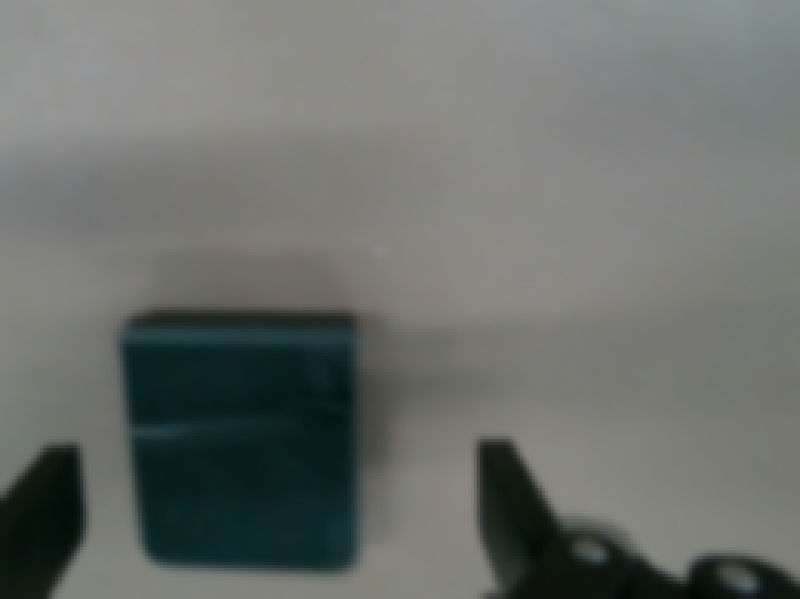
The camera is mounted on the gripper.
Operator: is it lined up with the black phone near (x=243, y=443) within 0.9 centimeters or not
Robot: no
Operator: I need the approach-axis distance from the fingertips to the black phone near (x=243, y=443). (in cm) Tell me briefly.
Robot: About 3.7 centimeters.
